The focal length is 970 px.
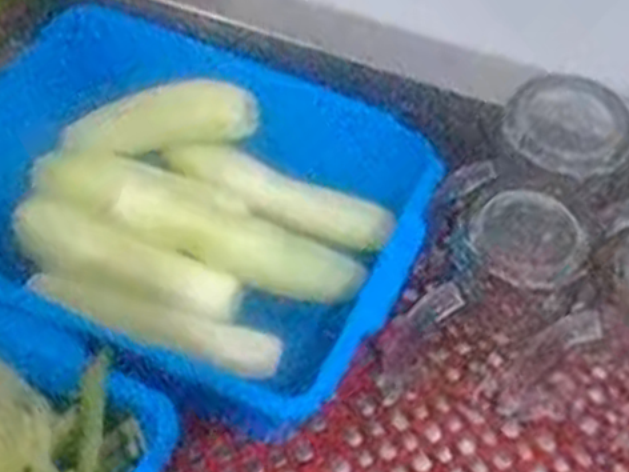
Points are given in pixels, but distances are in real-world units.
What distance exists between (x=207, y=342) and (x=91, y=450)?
124mm

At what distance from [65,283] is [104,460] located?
14.6 centimetres

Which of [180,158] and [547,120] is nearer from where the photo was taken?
[547,120]

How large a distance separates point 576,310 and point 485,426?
5.11 inches

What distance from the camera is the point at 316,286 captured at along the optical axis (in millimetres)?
657

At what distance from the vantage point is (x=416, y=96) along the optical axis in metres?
0.69

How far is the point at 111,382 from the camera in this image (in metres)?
0.53

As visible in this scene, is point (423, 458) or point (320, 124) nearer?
point (423, 458)

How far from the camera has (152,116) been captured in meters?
0.68

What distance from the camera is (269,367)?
24.98 inches

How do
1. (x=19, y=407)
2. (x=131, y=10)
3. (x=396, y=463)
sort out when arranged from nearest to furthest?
(x=19, y=407) → (x=396, y=463) → (x=131, y=10)

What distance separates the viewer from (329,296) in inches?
25.78

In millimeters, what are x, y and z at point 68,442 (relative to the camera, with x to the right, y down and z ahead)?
(-137, 115, 538)

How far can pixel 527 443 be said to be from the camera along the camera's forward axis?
2.094 ft

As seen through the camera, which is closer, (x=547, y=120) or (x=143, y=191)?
(x=547, y=120)

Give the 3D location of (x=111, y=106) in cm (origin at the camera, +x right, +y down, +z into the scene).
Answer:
(-14.6, -9.4, 69.3)

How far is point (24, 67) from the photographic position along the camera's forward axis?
0.67 metres

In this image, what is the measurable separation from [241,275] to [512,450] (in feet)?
0.69

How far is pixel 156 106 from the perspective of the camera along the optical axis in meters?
0.68

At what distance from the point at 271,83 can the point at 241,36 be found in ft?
0.13

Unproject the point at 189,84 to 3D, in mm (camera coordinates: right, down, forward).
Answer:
(-87, -106, 676)

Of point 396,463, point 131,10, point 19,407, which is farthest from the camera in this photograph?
point 131,10

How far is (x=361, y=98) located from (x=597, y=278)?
23.0cm
